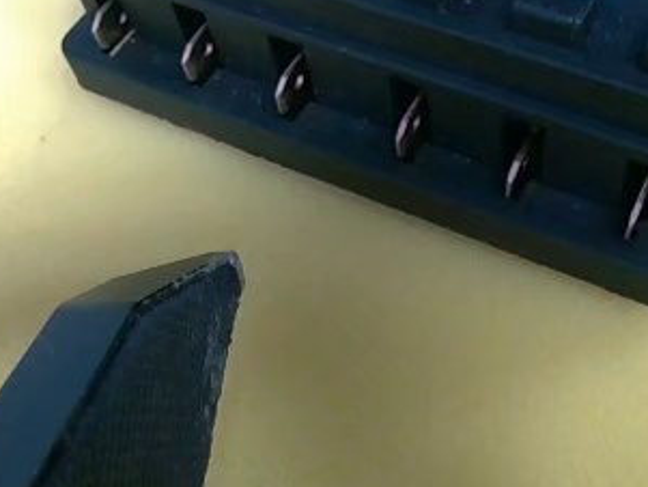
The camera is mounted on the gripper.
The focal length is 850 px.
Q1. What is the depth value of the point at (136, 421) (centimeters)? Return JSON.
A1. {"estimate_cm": 7.6}

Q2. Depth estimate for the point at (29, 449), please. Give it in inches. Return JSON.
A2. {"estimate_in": 2.6}

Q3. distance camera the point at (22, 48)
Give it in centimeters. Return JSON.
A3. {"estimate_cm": 15.1}

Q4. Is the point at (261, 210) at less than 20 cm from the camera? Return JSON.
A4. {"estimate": true}

